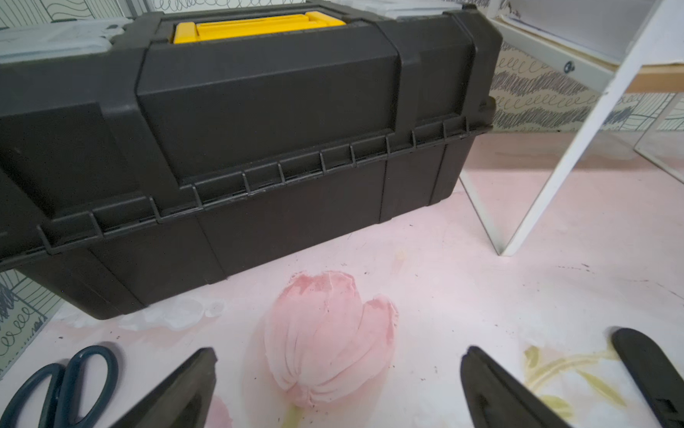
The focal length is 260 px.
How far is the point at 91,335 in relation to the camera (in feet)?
0.713

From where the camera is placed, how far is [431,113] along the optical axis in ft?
0.749

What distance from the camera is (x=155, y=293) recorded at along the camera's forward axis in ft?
0.738

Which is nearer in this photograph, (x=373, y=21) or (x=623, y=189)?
(x=373, y=21)

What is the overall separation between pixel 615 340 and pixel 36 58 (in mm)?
423

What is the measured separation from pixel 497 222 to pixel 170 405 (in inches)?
12.83

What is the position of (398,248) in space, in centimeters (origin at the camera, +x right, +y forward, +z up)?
(6.0, 27.7, -3.4)

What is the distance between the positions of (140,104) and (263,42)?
8.0cm

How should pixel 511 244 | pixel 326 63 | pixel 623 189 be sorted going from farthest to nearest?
pixel 623 189 > pixel 511 244 > pixel 326 63

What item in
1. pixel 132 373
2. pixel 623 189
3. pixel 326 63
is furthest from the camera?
pixel 623 189

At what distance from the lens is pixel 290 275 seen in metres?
0.256

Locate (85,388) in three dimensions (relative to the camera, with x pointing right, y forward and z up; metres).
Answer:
(-0.188, 0.187, -0.120)

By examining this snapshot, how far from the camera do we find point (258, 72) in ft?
0.522

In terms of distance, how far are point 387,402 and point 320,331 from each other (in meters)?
0.069

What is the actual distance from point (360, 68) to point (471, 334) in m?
0.212

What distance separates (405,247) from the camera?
0.914 ft

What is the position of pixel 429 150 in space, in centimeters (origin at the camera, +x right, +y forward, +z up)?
(8.2, 24.5, 5.6)

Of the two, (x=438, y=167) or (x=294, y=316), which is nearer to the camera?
(x=294, y=316)

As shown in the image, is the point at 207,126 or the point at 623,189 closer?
the point at 207,126

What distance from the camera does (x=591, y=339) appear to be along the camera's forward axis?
0.208 meters

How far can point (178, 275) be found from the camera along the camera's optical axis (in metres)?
0.222

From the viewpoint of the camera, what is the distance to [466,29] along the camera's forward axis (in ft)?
0.675

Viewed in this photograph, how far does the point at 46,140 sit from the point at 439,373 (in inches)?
10.87
